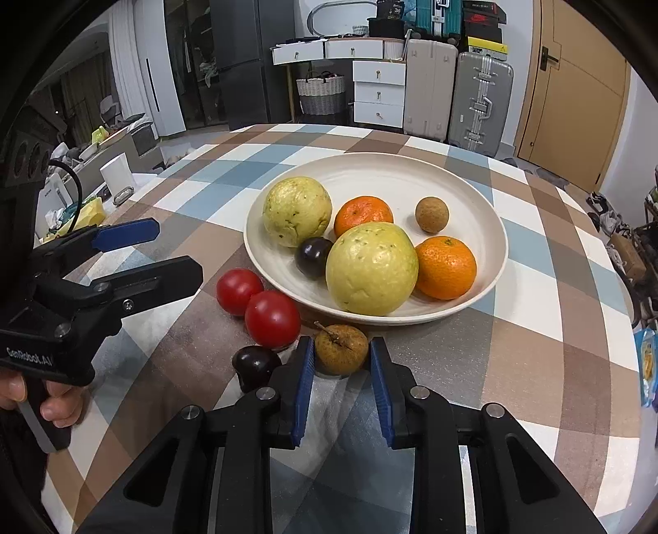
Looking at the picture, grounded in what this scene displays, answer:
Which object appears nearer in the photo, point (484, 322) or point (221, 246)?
point (484, 322)

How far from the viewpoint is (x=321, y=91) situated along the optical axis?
1357 mm

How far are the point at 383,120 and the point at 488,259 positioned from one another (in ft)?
5.521

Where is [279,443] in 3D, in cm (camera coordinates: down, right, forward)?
(4.8, -1.9, 6.4)

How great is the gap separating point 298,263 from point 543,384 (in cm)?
17.9

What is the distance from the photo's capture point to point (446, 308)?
0.448 ft

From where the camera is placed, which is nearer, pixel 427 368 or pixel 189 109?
pixel 427 368

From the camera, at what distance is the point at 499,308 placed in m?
0.149

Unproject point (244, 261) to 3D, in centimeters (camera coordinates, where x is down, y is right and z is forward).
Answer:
(-1.8, -7.4, 18.4)

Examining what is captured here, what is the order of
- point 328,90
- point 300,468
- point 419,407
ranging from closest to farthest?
point 419,407, point 300,468, point 328,90

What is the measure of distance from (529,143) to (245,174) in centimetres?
220.0

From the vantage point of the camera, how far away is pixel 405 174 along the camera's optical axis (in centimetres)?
23.3

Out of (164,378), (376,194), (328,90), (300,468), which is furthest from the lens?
(328,90)

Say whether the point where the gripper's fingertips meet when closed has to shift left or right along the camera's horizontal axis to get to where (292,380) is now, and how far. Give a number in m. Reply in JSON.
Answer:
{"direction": "left", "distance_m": 0.018}

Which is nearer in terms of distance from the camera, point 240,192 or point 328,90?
point 240,192

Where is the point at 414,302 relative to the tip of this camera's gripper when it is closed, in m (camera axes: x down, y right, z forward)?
(-0.026, 0.044, 0.020)

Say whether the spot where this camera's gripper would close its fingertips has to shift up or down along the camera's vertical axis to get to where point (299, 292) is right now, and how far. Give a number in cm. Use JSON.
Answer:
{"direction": "up", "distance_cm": 3.1}

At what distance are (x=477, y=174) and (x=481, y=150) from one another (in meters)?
1.399

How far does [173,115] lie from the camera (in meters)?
1.957

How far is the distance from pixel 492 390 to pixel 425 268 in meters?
0.082

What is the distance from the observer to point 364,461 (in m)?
0.099

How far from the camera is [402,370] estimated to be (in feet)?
0.300

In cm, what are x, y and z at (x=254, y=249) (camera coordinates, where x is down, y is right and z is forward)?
(-2.2, -5.6, 15.6)

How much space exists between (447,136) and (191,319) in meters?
1.734

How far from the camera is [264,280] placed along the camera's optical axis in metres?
0.170

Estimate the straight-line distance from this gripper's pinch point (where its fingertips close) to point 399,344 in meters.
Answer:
0.034

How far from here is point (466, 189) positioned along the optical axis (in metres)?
0.199
